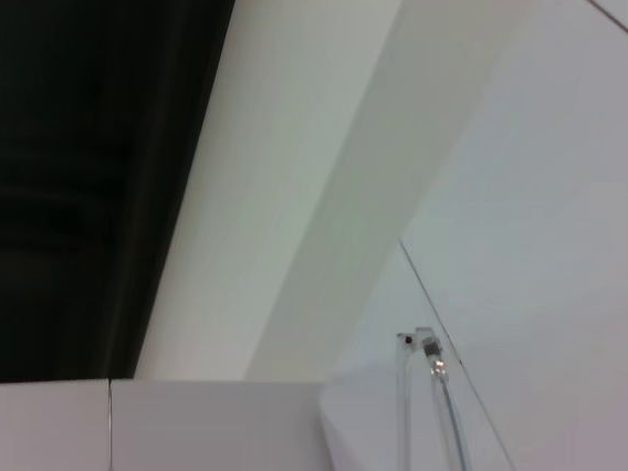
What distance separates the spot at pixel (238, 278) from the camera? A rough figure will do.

Around 193 cm

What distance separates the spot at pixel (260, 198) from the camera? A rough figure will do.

Around 179 cm

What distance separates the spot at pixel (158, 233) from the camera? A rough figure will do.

Around 283 cm

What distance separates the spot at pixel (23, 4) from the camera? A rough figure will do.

Around 221 cm

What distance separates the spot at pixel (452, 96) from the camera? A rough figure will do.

Around 115 cm

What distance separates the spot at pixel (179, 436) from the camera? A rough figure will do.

Around 108 cm

